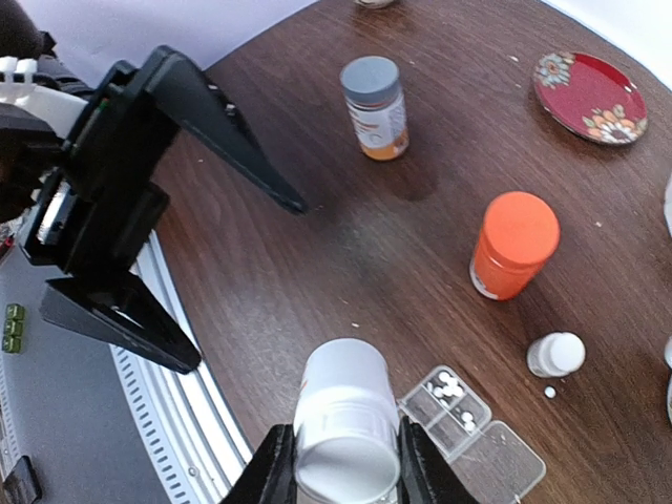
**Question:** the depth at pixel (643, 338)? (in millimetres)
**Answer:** Somewhere near 247 mm.

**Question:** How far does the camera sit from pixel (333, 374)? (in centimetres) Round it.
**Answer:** That's 11 cm.

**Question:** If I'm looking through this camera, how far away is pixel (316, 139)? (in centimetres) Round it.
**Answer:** Depth: 42 cm.

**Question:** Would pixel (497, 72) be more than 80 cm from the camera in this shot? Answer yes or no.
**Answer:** no

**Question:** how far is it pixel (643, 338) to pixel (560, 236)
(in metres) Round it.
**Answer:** Approximately 0.13 m.

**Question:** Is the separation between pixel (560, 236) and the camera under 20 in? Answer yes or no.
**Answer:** yes

